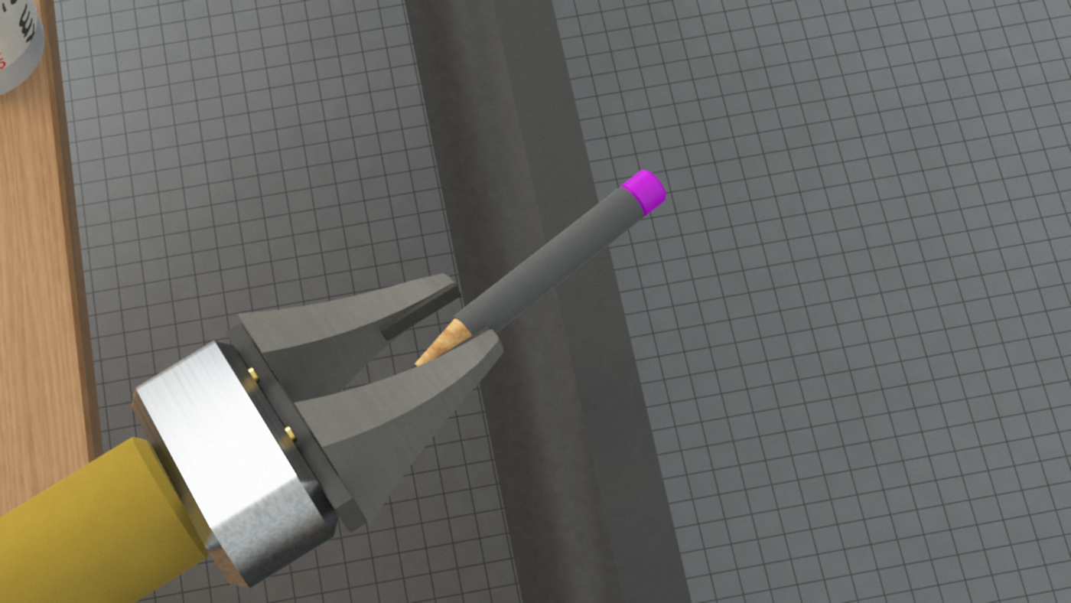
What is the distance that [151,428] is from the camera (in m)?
0.678

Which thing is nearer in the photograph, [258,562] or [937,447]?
[258,562]

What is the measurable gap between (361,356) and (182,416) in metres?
0.057

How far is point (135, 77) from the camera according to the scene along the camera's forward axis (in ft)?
5.352

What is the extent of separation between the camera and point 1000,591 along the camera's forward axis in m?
1.441

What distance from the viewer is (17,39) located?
2.916 ft

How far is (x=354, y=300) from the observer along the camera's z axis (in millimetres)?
698

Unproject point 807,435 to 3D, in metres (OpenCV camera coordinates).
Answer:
(0.176, 0.087, 1.493)

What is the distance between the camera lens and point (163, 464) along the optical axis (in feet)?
2.189

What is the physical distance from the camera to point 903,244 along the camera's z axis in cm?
155.6

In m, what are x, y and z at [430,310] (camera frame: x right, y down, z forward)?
(-0.032, 0.003, 0.691)

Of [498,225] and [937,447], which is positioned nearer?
[498,225]

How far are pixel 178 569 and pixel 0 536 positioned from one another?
0.167 ft

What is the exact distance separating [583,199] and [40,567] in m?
0.221

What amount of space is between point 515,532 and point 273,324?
699mm

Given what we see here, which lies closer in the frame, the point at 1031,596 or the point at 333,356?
the point at 333,356

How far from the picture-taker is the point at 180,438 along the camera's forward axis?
2.189ft

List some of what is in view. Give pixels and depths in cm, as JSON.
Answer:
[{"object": "marker", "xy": [553, 262], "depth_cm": 67.9}]
